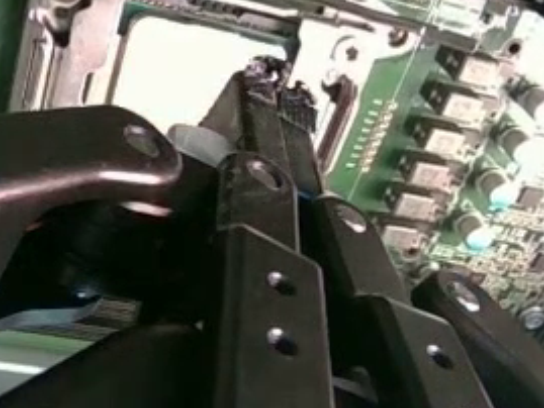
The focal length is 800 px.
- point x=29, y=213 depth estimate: 9.4 centimetres.
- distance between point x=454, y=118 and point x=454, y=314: 10.2 centimetres.
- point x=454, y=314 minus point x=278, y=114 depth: -3.2 centimetres.
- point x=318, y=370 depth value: 8.5 centimetres.
